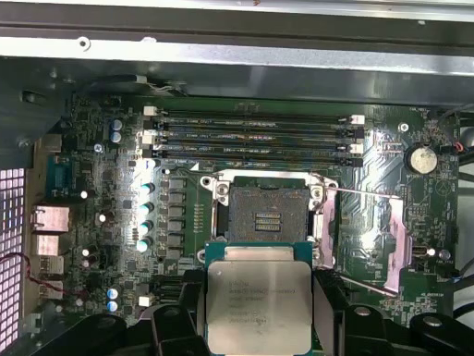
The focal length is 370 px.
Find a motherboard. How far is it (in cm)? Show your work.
Position in the image: (155, 178)
Opposite edges: (37, 208), (456, 216)
Apparent size = √((456 - 37)² + (216 - 208)²) = 419 px
Real size ≈ 30.3 cm
Depth = focal length · real size / apparent size = 370 · 30.3 / 419 = 26.8 cm
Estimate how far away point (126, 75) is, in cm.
22.0
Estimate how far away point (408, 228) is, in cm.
27.5
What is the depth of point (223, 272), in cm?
14.6
